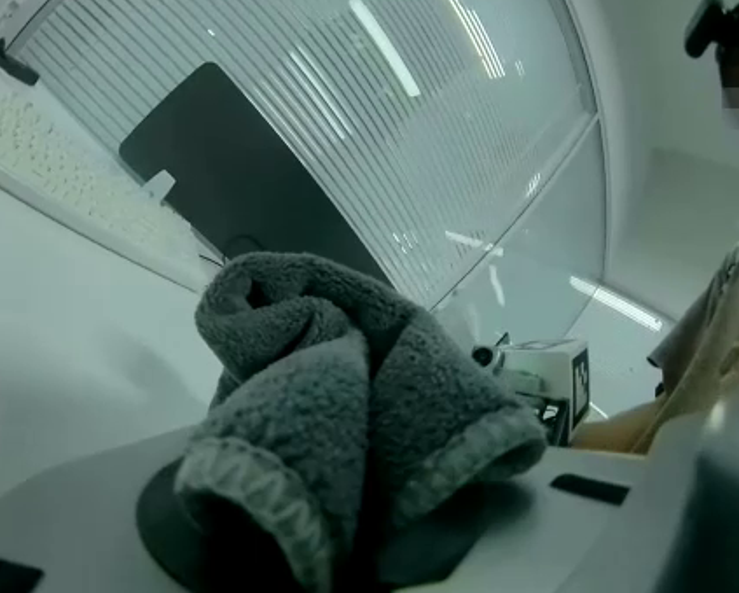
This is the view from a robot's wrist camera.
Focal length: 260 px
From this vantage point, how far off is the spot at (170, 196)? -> 36.8 cm
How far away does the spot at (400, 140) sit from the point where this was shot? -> 59.0 cm
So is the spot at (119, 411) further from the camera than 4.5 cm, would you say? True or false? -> True
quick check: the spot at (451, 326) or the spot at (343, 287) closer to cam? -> The spot at (343, 287)
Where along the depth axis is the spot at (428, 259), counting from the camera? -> 80.1 cm
